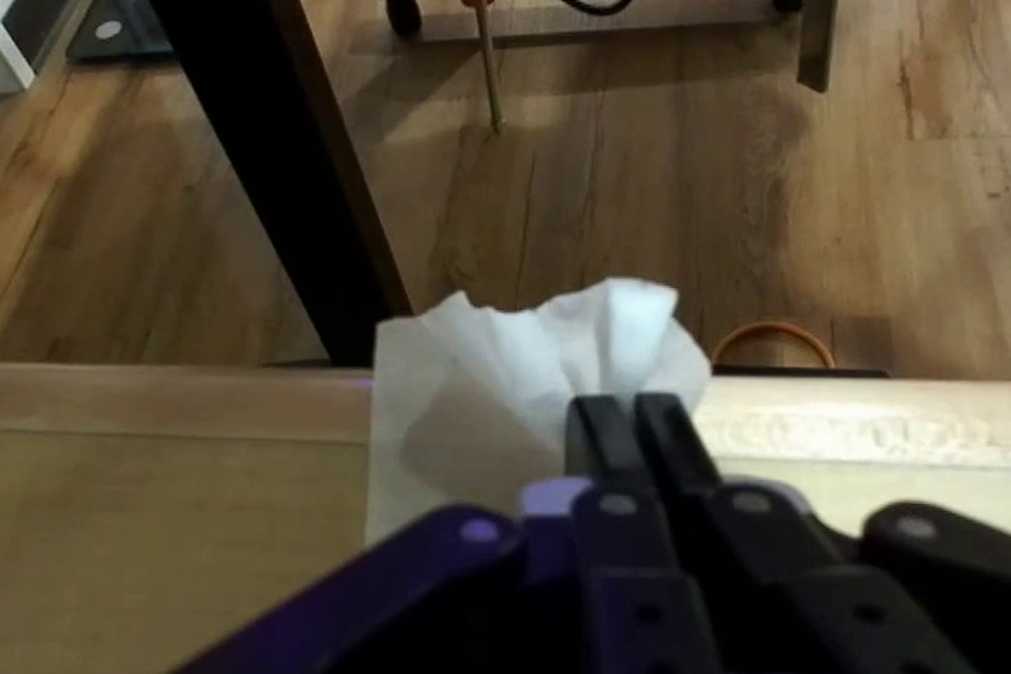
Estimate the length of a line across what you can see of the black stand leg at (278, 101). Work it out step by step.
Real span ~ 8.9 cm
Edges: (216, 132), (328, 77)
Apparent span = sqrt((328 - 216)**2 + (132 - 77)**2) = 125 px
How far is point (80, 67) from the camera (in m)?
1.638
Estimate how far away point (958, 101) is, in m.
1.249
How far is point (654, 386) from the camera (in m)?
0.172
